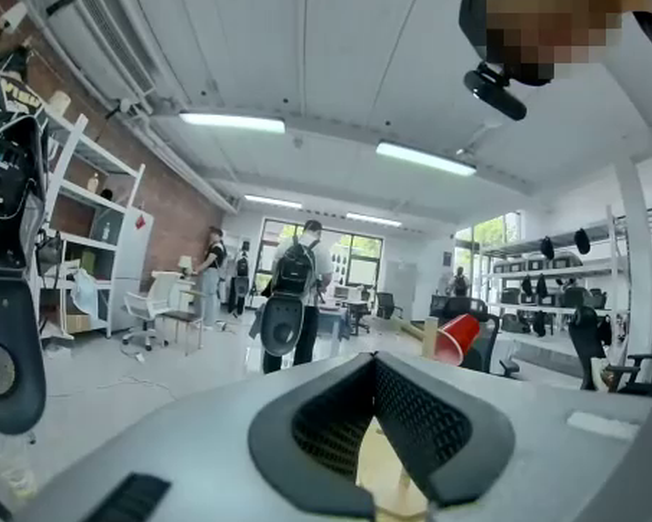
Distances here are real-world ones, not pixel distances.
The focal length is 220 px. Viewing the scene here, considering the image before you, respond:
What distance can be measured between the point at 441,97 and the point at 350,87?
901 mm

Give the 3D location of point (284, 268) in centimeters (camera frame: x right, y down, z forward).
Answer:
(-34.6, 6.1, 183.3)

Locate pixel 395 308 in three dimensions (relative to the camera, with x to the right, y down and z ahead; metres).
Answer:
(1.709, 1.233, 5.266)

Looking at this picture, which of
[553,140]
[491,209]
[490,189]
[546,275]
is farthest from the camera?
[491,209]

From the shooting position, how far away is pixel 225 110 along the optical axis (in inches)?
93.96

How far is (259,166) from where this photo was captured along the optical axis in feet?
12.696

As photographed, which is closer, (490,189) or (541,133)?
(541,133)

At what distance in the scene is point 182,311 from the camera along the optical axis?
2736 millimetres

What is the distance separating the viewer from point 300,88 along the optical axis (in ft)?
6.190

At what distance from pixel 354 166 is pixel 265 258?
134.13 inches

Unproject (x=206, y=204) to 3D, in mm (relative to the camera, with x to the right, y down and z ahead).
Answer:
(-3007, -1329, 5176)

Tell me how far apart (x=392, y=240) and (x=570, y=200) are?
6.428 meters

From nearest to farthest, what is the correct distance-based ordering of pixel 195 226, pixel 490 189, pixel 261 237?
pixel 490 189 < pixel 195 226 < pixel 261 237

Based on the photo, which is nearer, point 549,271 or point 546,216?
point 549,271

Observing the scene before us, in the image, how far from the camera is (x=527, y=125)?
1.399 metres

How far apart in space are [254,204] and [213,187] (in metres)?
1.093

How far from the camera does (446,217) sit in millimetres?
4262

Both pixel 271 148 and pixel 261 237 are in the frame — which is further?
pixel 261 237

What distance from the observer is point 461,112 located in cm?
163.2

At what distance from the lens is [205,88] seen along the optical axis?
6.706 feet

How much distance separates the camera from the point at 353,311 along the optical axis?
4984 mm

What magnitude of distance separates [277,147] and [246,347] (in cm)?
304.7

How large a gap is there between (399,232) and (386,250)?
61.4 centimetres
